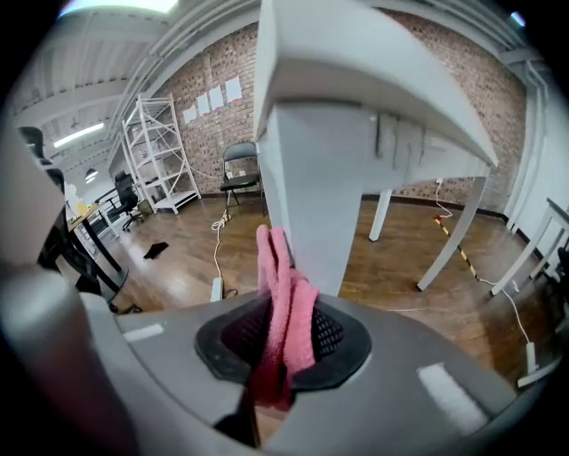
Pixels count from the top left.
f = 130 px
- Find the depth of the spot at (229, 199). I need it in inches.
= 81.0
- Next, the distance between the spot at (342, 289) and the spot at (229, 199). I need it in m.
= 2.005
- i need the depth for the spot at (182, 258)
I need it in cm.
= 102.9
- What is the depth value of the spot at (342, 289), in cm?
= 69.1
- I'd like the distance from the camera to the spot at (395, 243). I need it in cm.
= 90.4
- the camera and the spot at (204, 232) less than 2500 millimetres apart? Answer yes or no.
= yes
